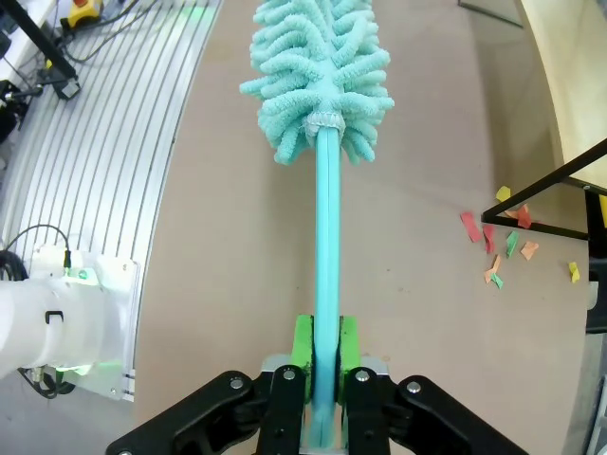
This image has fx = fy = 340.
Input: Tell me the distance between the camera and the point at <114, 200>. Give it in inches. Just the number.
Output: 21.1
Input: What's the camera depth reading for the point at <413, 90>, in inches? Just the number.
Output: 16.5
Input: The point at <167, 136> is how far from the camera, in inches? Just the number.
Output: 22.0
